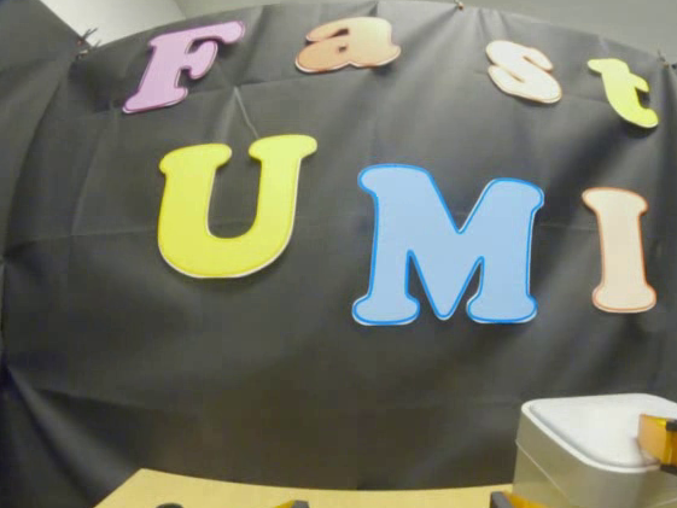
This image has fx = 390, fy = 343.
Are the camera and the black cloth wall at x=348, y=371 separated by more than 900 mm? Write 1 for yes and 0 for no. Answer: 0
I'm checking: the spot at pixel x=196, y=140 further than 590 mm from the camera? Write 1 for yes and 0 for no. Answer: 1
If I'm looking through this camera, how far away is the spot at pixel x=409, y=63? Report lengths in millimeters. A rough figure will do. Answer: about 739 mm
